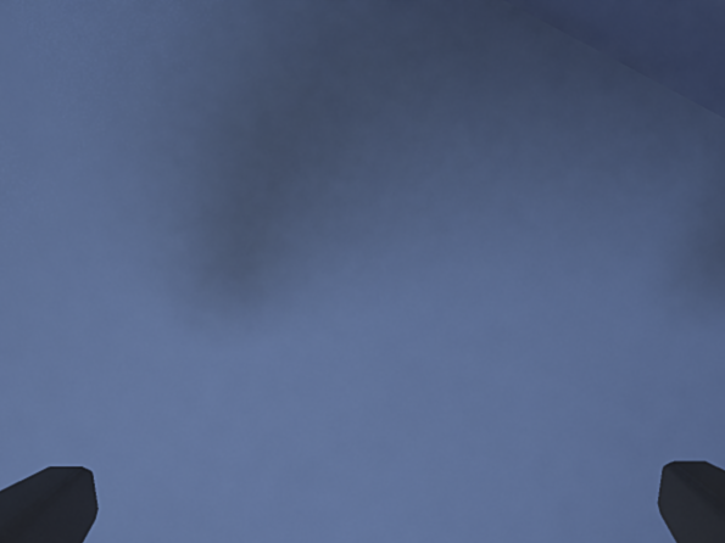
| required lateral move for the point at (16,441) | left |
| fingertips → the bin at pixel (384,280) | 48 mm |
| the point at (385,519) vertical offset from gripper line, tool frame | 38 mm down |
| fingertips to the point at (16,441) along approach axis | 40 mm |
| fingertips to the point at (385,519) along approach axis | 44 mm |
